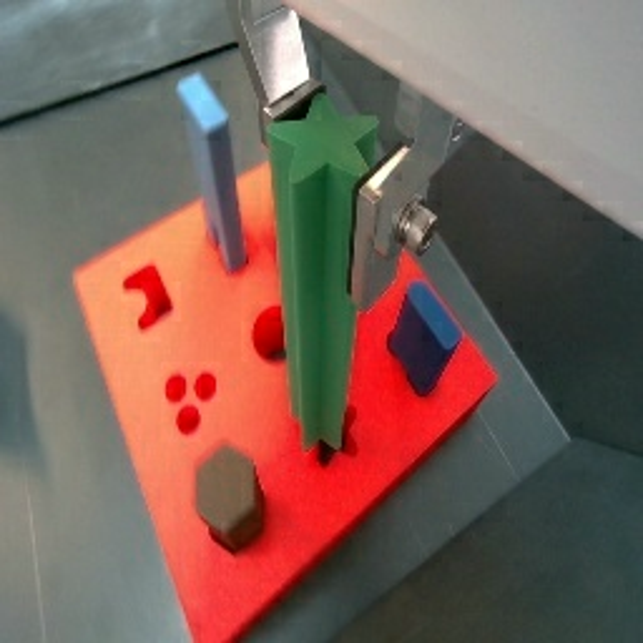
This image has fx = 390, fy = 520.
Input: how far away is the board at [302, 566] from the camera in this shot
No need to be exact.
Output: around 9 inches
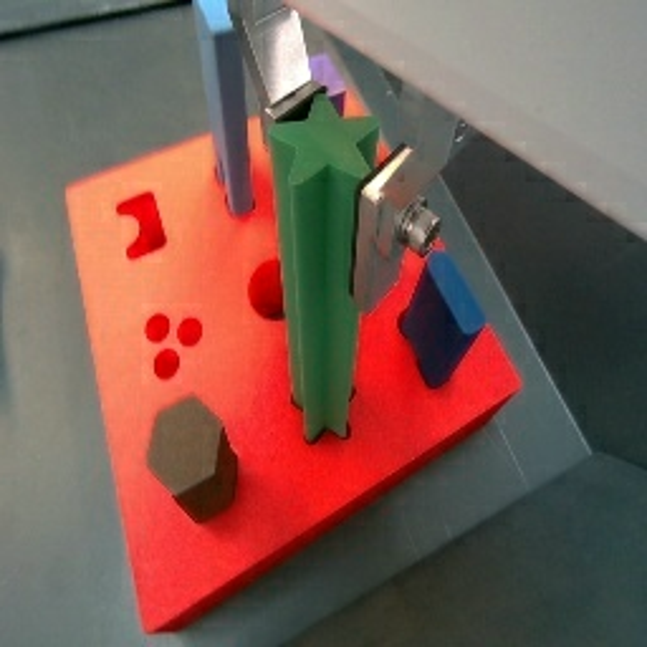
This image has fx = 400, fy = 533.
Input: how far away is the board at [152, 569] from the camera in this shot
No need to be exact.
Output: around 8 inches
